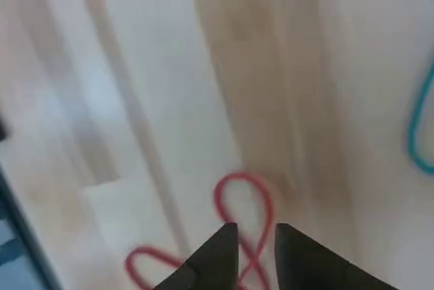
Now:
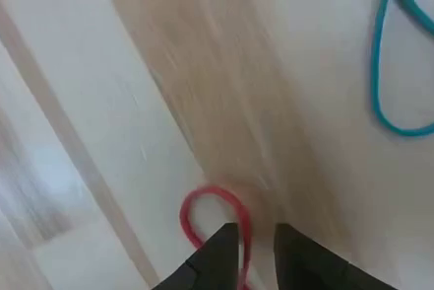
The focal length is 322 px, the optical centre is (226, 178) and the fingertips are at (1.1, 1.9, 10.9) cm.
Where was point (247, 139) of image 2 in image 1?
[284, 141]
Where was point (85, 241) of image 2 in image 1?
[129, 192]
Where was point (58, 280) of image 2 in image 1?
[104, 222]
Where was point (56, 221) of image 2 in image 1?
[107, 167]
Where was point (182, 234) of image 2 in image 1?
[212, 205]
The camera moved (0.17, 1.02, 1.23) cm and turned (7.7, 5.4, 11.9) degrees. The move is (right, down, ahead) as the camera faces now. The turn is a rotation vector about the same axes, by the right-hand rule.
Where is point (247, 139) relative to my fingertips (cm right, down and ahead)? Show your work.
Match in image 1: (284, 141)
Lens distortion: small
Corrected for the turn = (284, 141) rotated by (-7.7, -5.4, -11.9) degrees = (249, 177)
Shift in y = 177 - 139 = 38 px
Pixels from centre = 177 - 178 = -1 px
Depth = (focal length × move down - pixels from centre × move ahead) / shift = (322 × 1.02 - (-1) × 1.23) / 38 = (328.44 - (-1.23)) / 38 = 329.67 / 38 = 8.7 cm
Right of the camera = (x - centre x) × depth / focal length = (247 - 226) × 8.7 / 322 = 0.6 cm
Down from the camera = (y - centre y) × depth / focal length = (139 - 178) × 8.7 / 322 = -1.1 cm
Offset = (right, down, depth) - fingertips = (0.6, -1.1, 8.7) - (1.1, 1.9, 10.9) = (-0.5, -3.0, -2.2) cm
Between the fingers? no
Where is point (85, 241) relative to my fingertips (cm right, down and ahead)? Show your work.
Match in image 1: (129, 192)
Lens distortion: small
Corrected for the turn = (129, 192) rotated by (-7.7, -5.4, -11.9) degrees = (103, 261)
Shift in y = 261 - 241 = 20 px
Pixels from centre = 261 - 178 = 83 px
Depth = (focal length × move down - pixels from centre × move ahead) / shift = (322 × 1.02 - 83 × 1.23) / 20 = (328.44 - 102.09) / 20 = 226.35 / 20 = 11.3 cm
Right of the camera = (x - centre x) × depth / focal length = (85 - 226) × 11.3 / 322 = -4.9 cm
Down from the camera = (y - centre y) × depth / focal length = (241 - 178) × 11.3 / 322 = 2.2 cm
Offset = (right, down, depth) - fingertips = (-4.9, 2.2, 11.3) - (1.1, 1.9, 10.9) = (-6.0, 0.3, 0.4) cm
Between the fingers? no
